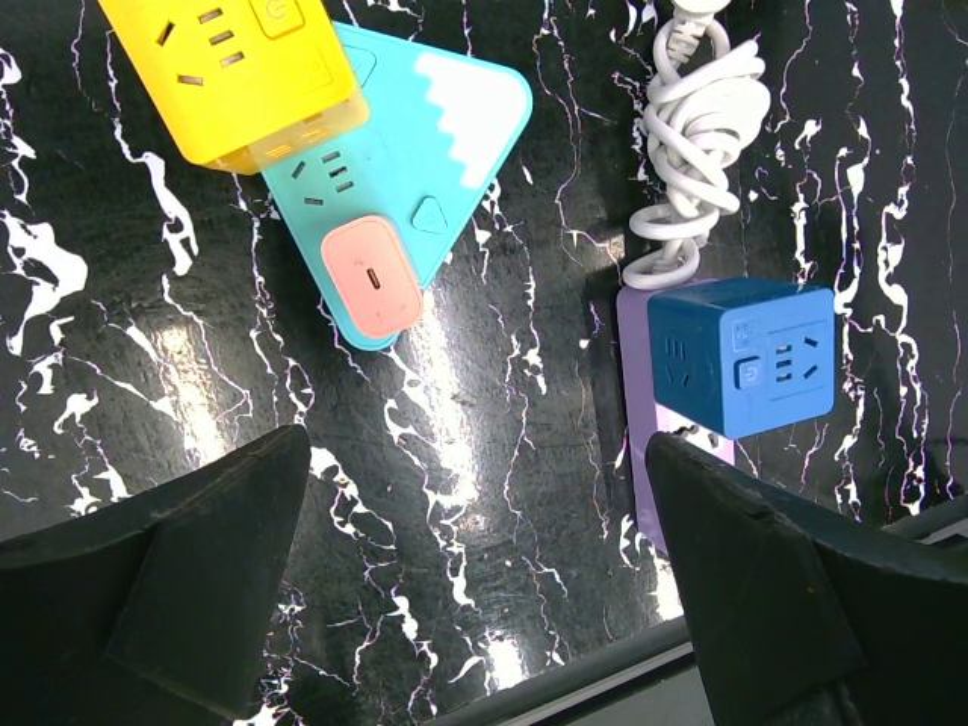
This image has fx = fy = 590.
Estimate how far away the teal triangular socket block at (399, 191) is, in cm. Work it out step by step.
Real size ≈ 6.9 cm
Edges: (312, 149), (466, 224)
Size in the image = √((466 − 312)² + (224 − 149)²) = 171 px
Distance = focal length × real size ÷ size in the image = 590 × 6.9 ÷ 171 = 23.8 cm
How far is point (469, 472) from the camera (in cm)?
32.2
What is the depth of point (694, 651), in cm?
11.6
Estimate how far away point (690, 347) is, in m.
0.267
